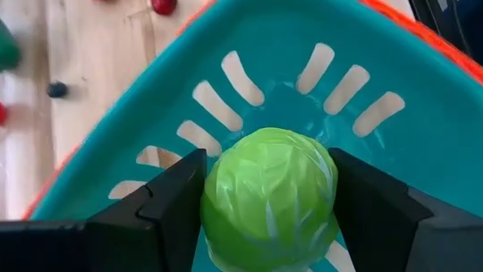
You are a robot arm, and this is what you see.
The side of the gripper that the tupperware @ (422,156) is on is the right.
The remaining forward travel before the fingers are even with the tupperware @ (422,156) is 2.5 inches.
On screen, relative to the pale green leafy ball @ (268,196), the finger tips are higher.
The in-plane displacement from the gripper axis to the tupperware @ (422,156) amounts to 4.0 inches right and 1.2 inches down.
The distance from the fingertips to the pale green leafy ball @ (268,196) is 1.3 inches.
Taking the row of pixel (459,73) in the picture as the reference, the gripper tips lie below it.
